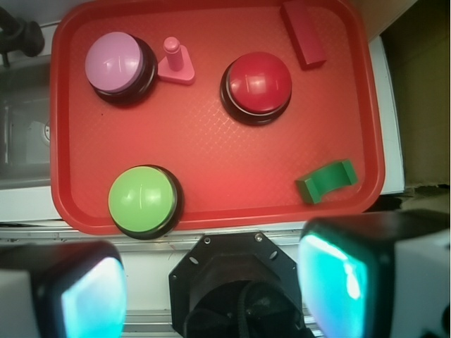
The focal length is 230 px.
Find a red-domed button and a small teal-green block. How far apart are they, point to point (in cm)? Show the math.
Red-domed button: at (257, 86), depth ~ 25.5 cm
Small teal-green block: at (328, 180), depth ~ 27.0 cm
Offset in the image plane ~ 13.6 cm
Depth offset = 27.0 - 25.5 = 1.5 cm
Total distance = sqrt(offset in the image plane**2 + depth offset**2) = sqrt(13.6**2 + 1.5**2) = 13.7 cm
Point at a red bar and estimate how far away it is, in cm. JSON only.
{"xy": [303, 34], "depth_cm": 28.9}
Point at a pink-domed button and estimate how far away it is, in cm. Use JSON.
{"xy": [118, 65], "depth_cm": 25.5}
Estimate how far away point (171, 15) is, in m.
0.303
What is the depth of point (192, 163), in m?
0.292
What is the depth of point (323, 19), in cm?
30.4
